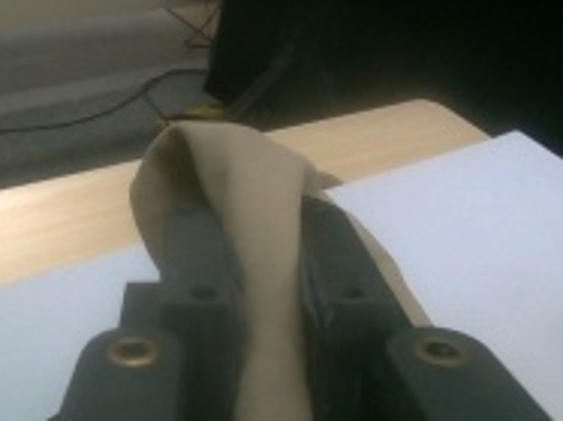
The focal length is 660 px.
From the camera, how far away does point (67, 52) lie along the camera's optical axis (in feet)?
6.147

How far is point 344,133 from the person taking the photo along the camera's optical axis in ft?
2.071

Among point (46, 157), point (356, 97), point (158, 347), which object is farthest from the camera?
point (356, 97)

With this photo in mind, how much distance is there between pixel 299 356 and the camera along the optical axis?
8.6cm

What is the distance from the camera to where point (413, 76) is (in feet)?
4.935

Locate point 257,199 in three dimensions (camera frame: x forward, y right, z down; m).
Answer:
(0.100, -0.004, -0.002)

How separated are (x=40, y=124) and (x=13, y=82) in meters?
0.203

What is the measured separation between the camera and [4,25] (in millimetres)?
1438

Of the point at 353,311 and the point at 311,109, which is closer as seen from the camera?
the point at 353,311

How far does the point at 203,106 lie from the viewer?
184.7 cm

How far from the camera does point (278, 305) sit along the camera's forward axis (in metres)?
0.089

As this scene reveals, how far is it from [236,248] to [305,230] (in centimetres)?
1.1

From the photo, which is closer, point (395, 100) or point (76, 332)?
point (76, 332)

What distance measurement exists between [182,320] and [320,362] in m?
0.018

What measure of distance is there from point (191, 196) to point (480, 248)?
0.427 m

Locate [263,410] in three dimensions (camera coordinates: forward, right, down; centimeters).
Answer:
(8.1, -0.2, 2.5)

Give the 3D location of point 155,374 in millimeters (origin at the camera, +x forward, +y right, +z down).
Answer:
(67, -13, 17)

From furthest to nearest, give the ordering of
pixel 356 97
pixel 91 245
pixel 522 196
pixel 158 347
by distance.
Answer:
pixel 356 97 > pixel 522 196 > pixel 91 245 > pixel 158 347

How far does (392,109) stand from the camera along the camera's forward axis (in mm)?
697

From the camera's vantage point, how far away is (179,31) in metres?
2.195

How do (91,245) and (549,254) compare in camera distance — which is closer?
(91,245)

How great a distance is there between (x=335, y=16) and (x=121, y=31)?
85.7 centimetres

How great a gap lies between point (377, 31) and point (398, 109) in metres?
0.899
